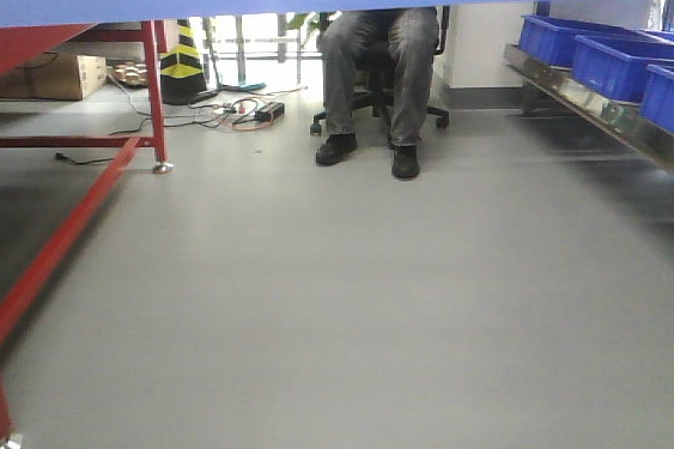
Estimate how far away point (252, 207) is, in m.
2.077
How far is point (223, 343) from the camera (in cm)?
144.6
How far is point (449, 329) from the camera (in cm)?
147.0
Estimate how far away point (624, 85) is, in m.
1.866
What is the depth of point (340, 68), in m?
2.411
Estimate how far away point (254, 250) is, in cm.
185.7
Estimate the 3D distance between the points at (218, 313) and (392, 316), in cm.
45.6
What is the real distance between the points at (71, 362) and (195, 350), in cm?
29.3
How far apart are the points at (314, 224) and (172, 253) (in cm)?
48.6
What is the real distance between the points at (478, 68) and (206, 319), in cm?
204.4
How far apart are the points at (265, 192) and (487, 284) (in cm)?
90.8
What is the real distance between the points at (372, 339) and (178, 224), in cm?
86.3
